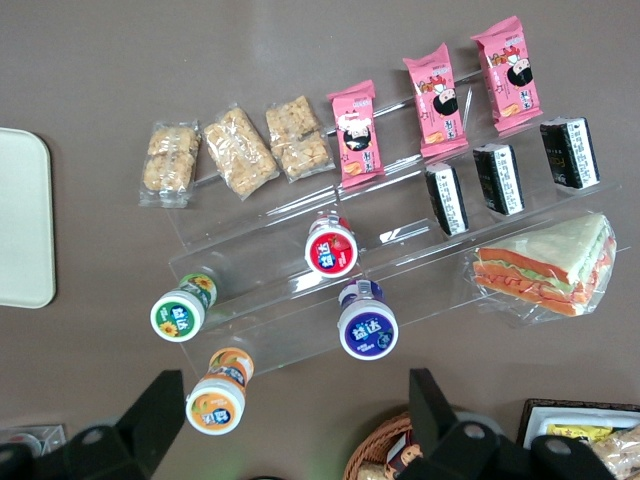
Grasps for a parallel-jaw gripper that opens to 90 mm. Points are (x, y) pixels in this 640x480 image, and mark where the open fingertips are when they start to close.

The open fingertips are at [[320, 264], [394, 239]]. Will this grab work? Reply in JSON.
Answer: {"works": false, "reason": "finger_hits_object"}

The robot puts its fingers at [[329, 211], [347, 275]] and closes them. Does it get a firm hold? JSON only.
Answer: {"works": false, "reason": "blocked"}

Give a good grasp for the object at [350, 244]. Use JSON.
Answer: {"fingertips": [[297, 248], [364, 244]]}

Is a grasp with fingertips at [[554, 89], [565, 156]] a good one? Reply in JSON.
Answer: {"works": false, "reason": "finger_hits_object"}

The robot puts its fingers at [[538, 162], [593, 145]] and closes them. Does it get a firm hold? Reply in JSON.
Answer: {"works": true}

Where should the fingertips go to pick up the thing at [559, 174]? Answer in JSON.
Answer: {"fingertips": [[536, 152], [598, 162]]}

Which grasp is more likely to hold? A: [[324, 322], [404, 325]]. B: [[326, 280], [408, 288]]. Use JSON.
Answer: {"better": "A", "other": "slips"}

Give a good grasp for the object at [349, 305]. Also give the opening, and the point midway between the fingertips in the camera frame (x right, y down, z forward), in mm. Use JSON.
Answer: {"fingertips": [[328, 327], [403, 310]], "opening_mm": 76, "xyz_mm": [41, 78, 384]}

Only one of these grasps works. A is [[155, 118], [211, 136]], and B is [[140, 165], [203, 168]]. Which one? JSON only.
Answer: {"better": "B", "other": "slips"}

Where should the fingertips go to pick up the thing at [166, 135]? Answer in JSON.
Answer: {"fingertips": [[141, 160], [202, 167]]}

